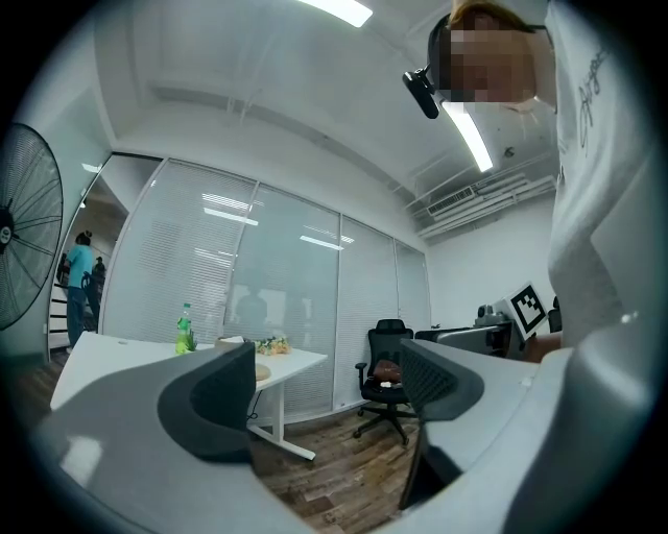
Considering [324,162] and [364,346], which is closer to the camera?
[364,346]

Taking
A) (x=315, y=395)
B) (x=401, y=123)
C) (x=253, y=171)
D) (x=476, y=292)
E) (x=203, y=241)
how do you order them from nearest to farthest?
(x=203, y=241) → (x=315, y=395) → (x=253, y=171) → (x=401, y=123) → (x=476, y=292)

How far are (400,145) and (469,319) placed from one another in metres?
3.098

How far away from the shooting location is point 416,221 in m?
3.239

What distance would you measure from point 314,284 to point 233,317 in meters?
0.801

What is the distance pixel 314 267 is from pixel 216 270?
35.74 inches

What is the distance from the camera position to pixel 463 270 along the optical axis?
2506 millimetres

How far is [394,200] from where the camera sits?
2.873 metres

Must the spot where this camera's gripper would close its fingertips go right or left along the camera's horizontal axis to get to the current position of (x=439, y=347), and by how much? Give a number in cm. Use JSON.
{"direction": "right", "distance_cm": 4.3}

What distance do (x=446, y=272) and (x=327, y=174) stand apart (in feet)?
9.263

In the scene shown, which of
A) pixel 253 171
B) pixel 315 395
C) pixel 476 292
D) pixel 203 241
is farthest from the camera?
pixel 476 292

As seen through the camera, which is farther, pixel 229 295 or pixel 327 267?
pixel 327 267

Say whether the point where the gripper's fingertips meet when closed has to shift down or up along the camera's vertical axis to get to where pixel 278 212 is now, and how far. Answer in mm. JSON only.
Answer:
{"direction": "up", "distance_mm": 597}

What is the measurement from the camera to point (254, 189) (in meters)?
1.426

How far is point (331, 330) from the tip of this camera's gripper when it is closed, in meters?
1.555

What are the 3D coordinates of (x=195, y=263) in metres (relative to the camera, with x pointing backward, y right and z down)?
(-1.020, -1.134, -0.010)

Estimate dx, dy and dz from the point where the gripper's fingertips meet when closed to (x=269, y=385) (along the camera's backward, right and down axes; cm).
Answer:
(-35.4, -25.0, 38.7)

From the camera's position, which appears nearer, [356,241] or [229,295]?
[229,295]

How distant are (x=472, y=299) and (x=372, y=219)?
2.283m

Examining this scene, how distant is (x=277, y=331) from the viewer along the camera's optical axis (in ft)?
4.135

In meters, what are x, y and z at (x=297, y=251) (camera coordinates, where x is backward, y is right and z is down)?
(-1.547, -0.385, -0.129)

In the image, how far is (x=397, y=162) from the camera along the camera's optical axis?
2213 mm

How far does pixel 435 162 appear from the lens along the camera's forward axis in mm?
2027

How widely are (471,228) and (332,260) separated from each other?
2.949 metres

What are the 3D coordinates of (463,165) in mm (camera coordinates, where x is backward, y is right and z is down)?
(-2007, 2216, -1732)

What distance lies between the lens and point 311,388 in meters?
1.272

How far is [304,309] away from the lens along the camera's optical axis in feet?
4.724
